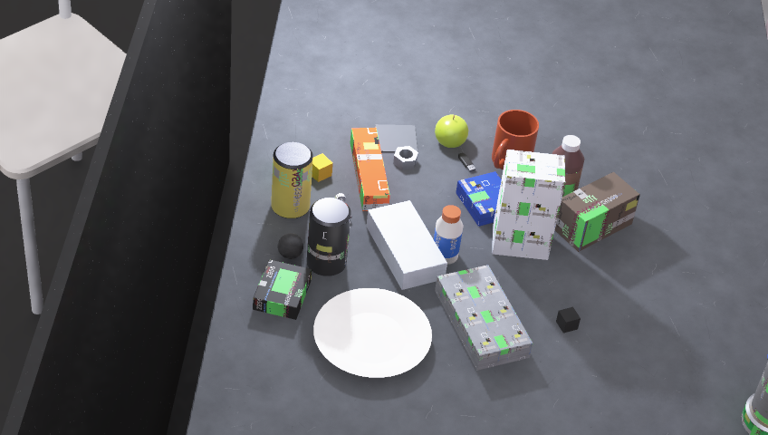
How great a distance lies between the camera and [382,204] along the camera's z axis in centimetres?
258.7

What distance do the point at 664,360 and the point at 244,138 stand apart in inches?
74.55

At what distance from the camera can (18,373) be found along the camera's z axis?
3.42m

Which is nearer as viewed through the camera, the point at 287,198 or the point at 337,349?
the point at 337,349

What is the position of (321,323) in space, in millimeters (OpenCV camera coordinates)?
(-98, 166, 2383)

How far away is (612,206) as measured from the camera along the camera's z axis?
2546 mm

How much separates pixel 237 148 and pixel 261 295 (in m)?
1.67

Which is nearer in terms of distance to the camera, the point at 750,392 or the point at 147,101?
the point at 750,392

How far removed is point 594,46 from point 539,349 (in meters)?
0.81

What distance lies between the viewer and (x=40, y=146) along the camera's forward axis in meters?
3.29

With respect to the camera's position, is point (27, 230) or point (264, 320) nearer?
point (264, 320)

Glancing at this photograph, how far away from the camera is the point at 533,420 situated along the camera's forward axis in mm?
2296

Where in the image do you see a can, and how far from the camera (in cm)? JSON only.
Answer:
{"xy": [328, 236], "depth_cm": 240.8}

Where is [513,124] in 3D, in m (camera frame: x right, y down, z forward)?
(0.233, -0.166, 2.709)

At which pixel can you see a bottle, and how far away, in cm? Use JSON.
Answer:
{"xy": [449, 233], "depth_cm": 246.8}

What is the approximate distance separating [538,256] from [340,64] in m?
0.60

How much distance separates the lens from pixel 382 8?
3.01 meters

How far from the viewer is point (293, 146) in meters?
2.51

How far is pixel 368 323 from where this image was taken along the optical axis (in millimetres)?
2404
